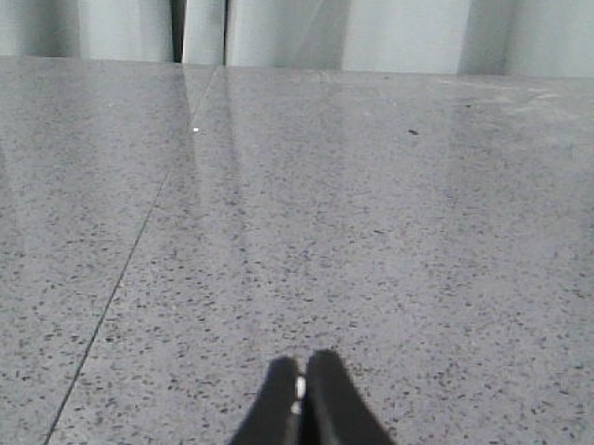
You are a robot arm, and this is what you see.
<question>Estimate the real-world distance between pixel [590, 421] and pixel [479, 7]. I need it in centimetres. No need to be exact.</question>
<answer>About 51 cm</answer>
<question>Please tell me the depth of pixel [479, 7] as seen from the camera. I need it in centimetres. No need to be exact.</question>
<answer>About 65 cm</answer>
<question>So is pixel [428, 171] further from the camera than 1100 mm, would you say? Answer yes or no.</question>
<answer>No</answer>
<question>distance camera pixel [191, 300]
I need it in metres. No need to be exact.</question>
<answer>About 0.29 m</answer>
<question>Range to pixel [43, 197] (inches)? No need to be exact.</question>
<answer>About 15 in</answer>
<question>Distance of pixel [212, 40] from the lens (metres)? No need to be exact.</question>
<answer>About 0.66 m</answer>
